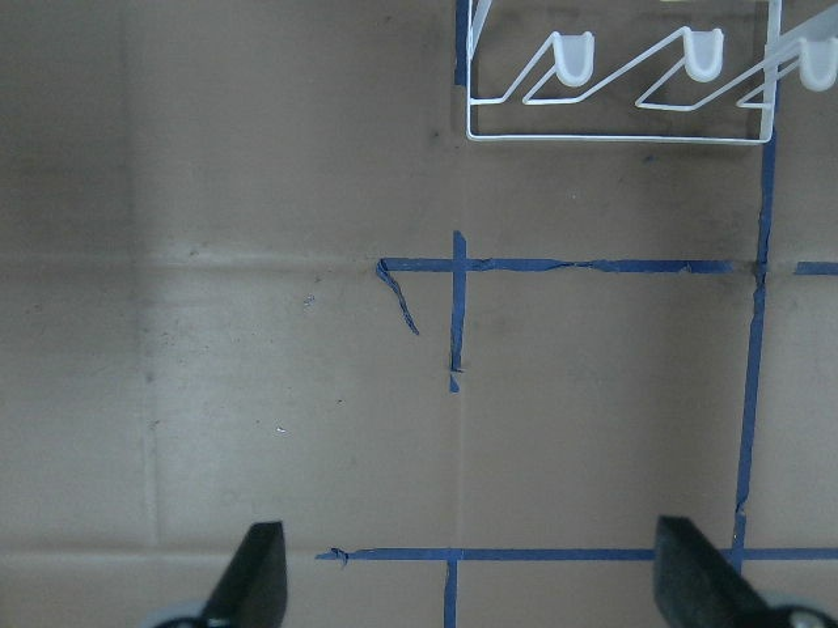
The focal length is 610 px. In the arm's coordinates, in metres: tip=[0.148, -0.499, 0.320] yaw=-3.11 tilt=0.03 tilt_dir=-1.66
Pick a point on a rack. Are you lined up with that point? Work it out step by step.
Rack: at (571, 52)
Going straight down, the gripper lands at: (436, 363)
Gap right in the image ≈ 0.067 m
Gap up in the image ≈ 0.179 m
Image right, in the arm's axes = (cos(yaw), sin(yaw)) = (cos(-3.11), sin(-3.11)) = (-1.000, -0.032)
Image up, in the arm's axes = (-sin(yaw), cos(yaw)) = (0.032, -1.000)
Move = gap right × image right + gap up × image up = 0.067 × (-1.000, -0.032) + 0.179 × (0.032, -1.000) = (-0.061, -0.181) m
Target = tip + move = (0.148, -0.499) + (-0.061, -0.181) = (0.087, -0.680) m
Length of the move = √((-0.061)² + (-0.181)²) = 0.191 m
Lined up (within 0.02 m)? 0.191 ≥ 0.02, so no
